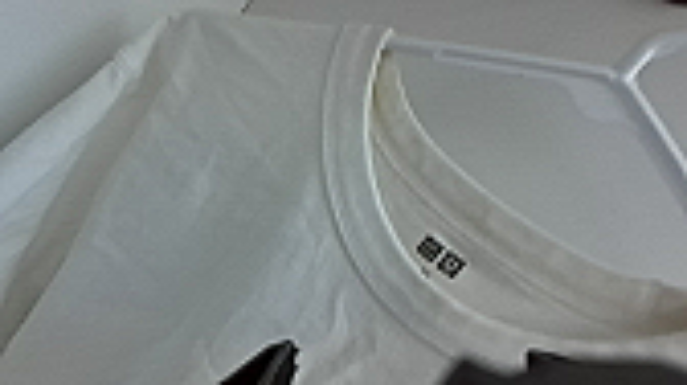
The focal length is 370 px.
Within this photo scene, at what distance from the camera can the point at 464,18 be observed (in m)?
0.236

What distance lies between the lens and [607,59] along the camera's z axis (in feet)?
0.700

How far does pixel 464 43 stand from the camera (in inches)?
9.27

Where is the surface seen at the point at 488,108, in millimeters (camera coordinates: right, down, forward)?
(95, -60, 232)

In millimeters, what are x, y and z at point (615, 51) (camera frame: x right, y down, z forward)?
(161, -88, 212)

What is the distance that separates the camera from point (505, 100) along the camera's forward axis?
0.753 feet

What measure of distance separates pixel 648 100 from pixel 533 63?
66 millimetres

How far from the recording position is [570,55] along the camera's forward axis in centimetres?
21.8

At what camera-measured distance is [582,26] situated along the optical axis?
0.712 ft

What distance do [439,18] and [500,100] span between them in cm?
6.8

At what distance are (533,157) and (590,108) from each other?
4.2 centimetres

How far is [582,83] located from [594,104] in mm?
14

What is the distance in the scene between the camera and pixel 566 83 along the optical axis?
0.722 feet

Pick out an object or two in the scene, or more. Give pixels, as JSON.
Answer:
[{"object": "hanger", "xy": [574, 67]}, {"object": "dark neck label", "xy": [439, 255]}]

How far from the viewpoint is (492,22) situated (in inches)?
9.09
